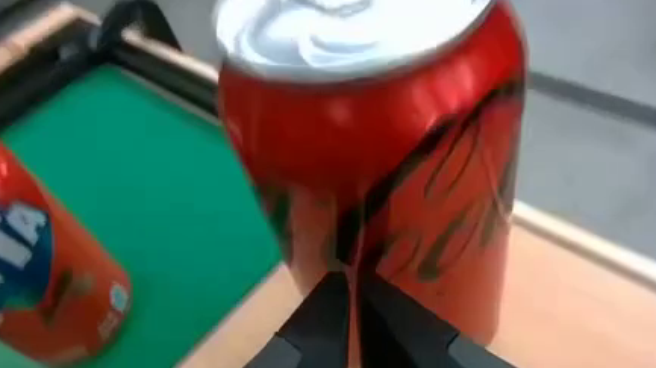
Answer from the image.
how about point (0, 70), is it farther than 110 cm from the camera No.
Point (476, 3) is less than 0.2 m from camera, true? Yes.
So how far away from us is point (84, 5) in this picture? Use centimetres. 268.7 cm.
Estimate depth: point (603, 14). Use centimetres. 167.6 cm.
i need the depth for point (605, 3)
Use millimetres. 1718 mm.
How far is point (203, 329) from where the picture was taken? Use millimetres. 246 mm.
